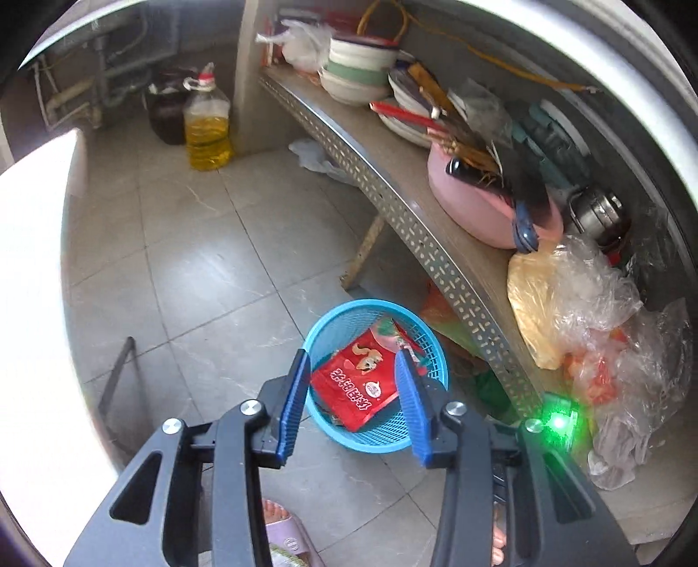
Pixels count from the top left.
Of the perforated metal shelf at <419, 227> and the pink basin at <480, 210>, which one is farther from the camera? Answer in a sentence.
The perforated metal shelf is more distant.
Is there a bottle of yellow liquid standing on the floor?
Yes, near the back.
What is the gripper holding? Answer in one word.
Nothing
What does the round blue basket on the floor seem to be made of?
It seems to be made of plastic.
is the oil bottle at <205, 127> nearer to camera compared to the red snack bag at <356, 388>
No
